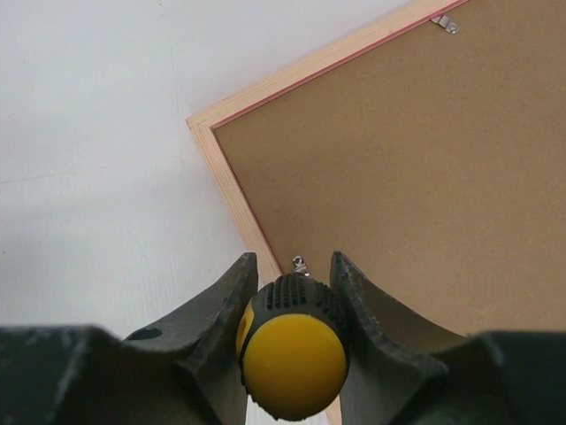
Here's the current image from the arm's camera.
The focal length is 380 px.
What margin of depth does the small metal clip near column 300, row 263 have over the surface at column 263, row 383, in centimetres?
18.8 cm.
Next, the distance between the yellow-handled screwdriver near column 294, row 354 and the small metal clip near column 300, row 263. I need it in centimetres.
18.8 cm.
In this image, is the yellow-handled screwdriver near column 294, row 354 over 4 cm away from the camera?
Yes.
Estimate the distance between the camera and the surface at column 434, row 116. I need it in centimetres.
27.4 cm.
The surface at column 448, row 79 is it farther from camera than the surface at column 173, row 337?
Yes.
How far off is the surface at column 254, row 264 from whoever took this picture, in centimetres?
13.7 cm.
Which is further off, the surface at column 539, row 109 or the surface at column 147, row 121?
The surface at column 147, row 121.
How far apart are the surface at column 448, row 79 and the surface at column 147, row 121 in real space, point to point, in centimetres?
23.6 cm.
